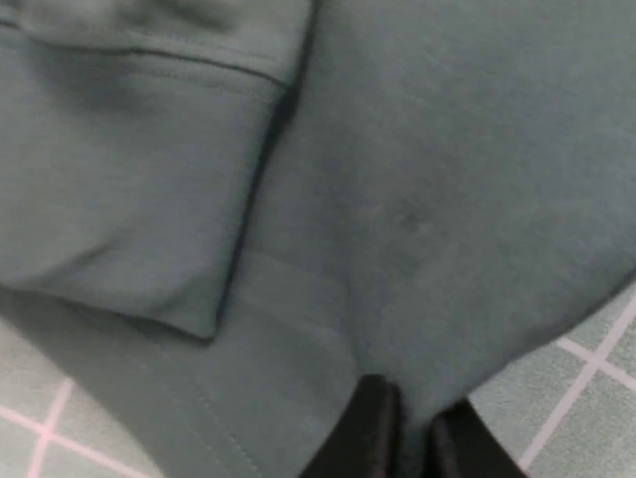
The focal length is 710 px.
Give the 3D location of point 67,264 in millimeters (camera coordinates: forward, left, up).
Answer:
(174, 58, -6)

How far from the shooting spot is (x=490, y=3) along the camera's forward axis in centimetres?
14.5

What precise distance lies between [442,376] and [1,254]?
0.116 m

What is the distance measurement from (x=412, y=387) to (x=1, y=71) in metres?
0.120

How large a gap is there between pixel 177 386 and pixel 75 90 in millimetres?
76

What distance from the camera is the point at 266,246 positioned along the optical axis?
17.2 cm

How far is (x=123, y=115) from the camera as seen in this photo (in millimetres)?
166

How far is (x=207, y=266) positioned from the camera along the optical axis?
171mm

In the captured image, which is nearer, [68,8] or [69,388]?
[68,8]

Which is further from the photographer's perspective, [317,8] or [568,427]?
[568,427]

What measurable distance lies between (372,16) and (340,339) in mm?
73

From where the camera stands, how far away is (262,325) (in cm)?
17.7

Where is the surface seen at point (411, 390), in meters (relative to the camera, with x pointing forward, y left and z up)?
(0.109, -0.015, -0.024)

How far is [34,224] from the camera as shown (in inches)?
6.88

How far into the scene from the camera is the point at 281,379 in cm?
17.7

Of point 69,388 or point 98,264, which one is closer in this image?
point 98,264

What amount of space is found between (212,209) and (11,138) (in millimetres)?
49

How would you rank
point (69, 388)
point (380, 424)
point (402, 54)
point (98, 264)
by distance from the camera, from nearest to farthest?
point (380, 424), point (402, 54), point (98, 264), point (69, 388)

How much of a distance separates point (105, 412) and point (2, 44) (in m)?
0.097

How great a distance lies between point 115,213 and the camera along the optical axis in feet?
0.558

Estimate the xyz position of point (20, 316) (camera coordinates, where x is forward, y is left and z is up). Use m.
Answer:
(0.192, 0.076, -0.020)

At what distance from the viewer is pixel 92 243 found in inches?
6.76

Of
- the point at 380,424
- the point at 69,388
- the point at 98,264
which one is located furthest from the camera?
the point at 69,388
